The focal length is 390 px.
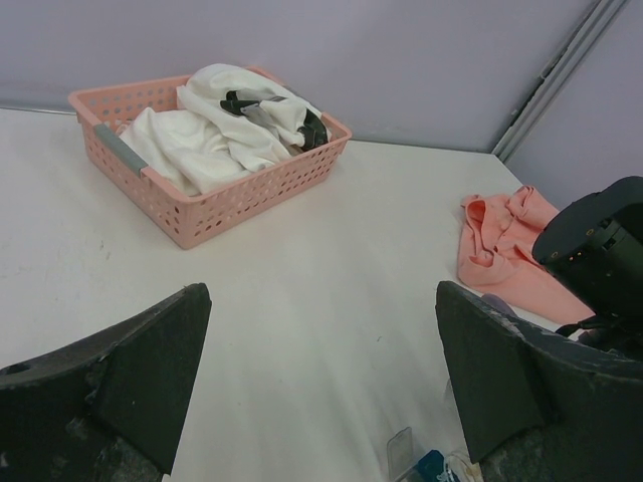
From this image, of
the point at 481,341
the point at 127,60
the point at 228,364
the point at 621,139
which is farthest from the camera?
the point at 621,139

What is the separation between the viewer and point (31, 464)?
0.062m

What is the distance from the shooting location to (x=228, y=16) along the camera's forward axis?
53.8 centimetres

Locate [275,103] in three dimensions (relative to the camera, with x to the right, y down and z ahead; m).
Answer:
(-0.066, -0.174, 0.499)

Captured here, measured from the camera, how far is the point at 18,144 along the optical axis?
46.1 cm

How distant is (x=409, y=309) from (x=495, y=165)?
0.520m

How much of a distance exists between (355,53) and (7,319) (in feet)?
1.913

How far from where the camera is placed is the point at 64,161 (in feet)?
1.526

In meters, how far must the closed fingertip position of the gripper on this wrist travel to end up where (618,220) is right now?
0.161

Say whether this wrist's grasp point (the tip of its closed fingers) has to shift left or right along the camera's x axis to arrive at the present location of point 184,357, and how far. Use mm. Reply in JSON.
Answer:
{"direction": "left", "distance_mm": 42}

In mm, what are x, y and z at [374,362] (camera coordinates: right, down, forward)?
(48, 127, 407)

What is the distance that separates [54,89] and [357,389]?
55.5 centimetres

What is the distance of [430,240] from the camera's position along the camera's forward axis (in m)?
0.583

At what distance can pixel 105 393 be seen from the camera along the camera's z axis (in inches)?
3.06

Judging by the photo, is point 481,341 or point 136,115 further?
point 136,115

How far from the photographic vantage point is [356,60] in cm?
65.3

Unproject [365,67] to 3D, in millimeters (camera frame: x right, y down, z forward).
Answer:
(64, -295, 668)

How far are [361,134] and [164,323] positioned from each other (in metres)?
0.715

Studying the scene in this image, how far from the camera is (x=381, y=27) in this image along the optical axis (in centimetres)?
62.3

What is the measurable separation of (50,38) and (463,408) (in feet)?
2.024

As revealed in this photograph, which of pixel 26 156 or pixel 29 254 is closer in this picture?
pixel 29 254

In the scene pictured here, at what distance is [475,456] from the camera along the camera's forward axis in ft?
0.362

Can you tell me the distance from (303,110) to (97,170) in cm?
26.9

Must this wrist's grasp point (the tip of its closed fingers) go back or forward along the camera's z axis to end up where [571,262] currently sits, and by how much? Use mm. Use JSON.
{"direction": "forward", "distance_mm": 60}

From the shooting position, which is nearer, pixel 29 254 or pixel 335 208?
pixel 29 254

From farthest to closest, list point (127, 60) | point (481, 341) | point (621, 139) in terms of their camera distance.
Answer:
point (621, 139)
point (127, 60)
point (481, 341)

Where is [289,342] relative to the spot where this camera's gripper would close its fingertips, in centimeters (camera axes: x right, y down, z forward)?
(-3.5, 8.4, 24.3)
